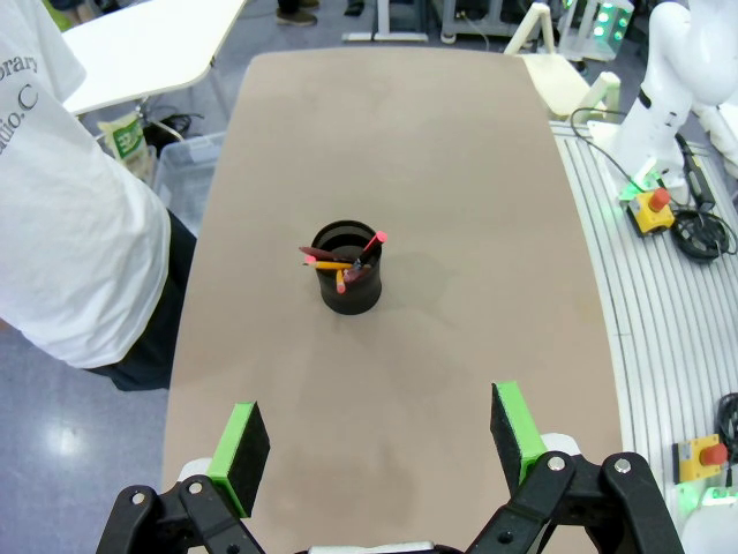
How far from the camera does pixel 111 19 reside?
3.373 feet

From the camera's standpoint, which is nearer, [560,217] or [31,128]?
[31,128]

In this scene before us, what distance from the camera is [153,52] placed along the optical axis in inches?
34.14

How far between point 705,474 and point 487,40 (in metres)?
2.553

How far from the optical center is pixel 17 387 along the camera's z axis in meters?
1.412

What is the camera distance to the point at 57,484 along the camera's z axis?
124.3 cm

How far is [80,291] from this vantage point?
0.520 m

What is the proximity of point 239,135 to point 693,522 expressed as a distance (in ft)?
3.507

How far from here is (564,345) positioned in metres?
0.526

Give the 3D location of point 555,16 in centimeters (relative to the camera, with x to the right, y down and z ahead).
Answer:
(116.4, -171.5, 210.1)

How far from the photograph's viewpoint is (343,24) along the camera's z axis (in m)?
2.427

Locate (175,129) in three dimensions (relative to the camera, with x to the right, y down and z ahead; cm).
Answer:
(-106.0, -84.3, 198.5)

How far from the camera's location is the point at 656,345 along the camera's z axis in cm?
65.4

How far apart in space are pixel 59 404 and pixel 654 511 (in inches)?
77.84

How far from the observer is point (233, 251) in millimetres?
599

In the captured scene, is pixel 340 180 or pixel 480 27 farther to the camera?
pixel 480 27

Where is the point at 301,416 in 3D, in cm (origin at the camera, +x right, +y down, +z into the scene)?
(-8.8, 16.0, 49.7)

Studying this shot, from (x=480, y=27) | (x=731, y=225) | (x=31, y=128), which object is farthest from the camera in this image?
(x=480, y=27)

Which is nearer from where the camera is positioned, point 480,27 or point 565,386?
point 565,386

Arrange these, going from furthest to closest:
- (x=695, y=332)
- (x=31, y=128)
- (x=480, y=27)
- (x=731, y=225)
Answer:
(x=480, y=27)
(x=731, y=225)
(x=695, y=332)
(x=31, y=128)

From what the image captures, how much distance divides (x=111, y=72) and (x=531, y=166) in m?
1.044

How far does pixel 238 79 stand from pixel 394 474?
2405 mm

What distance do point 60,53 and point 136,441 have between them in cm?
138.2
